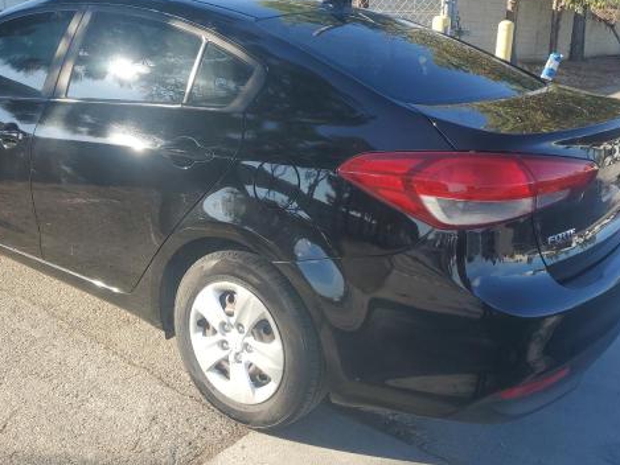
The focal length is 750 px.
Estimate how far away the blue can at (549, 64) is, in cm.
544.9
